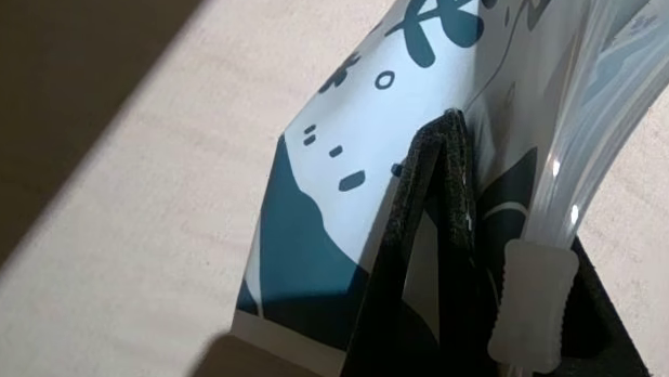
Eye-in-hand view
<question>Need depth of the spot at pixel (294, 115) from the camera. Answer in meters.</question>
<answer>0.204 m</answer>
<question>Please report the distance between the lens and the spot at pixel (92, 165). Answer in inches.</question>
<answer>7.7 in</answer>
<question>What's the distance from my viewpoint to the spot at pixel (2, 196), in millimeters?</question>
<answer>192 mm</answer>
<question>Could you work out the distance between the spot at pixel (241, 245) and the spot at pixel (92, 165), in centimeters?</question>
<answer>4.5 cm</answer>
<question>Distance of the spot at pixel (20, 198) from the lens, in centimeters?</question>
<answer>19.3 cm</answer>
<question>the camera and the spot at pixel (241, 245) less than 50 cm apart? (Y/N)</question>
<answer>Y</answer>
